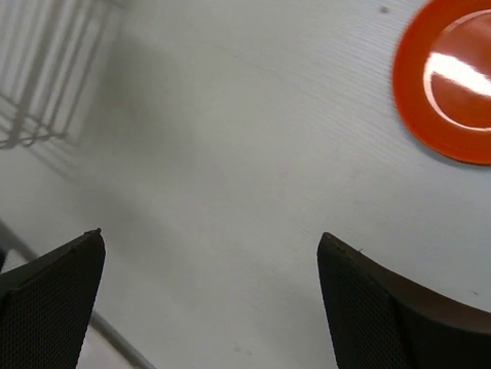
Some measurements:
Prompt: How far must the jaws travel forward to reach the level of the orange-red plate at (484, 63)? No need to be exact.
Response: Roughly 8 inches.

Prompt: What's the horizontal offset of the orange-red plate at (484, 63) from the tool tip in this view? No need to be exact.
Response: 9 inches right.

